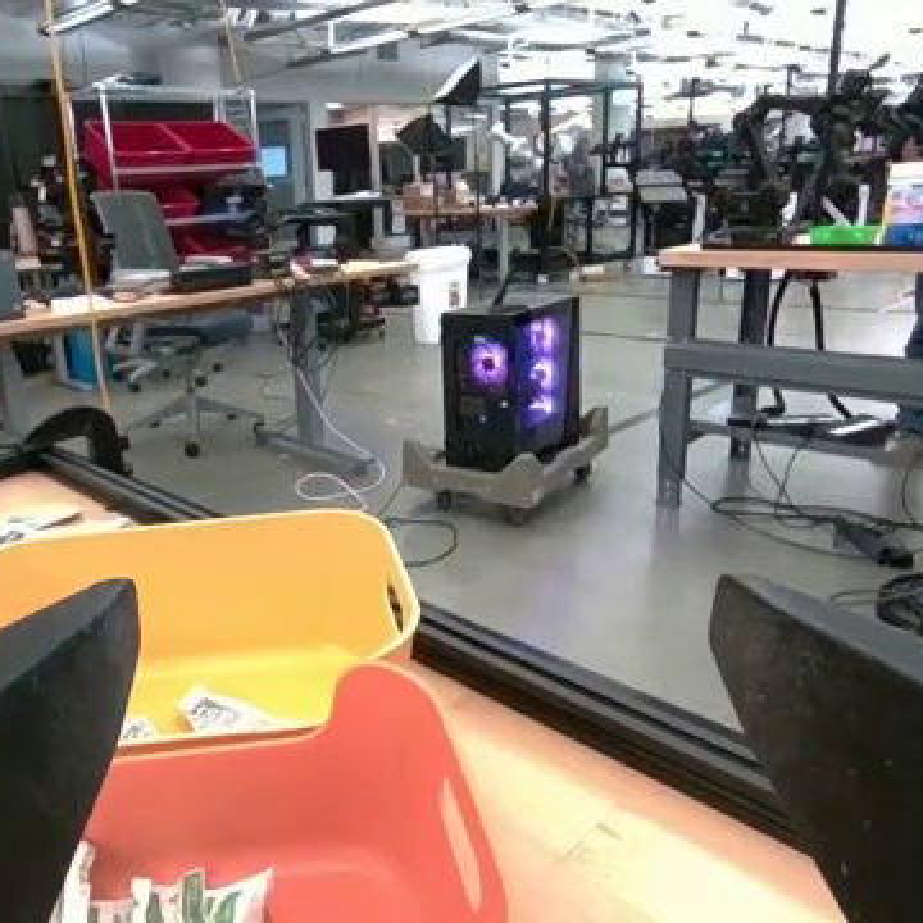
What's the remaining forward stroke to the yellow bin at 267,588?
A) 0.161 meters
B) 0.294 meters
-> B
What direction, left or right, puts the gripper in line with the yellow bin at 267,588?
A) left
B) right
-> A
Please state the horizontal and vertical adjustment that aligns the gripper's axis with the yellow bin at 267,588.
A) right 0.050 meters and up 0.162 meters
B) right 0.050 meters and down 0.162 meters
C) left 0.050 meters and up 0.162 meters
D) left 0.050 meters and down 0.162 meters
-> D
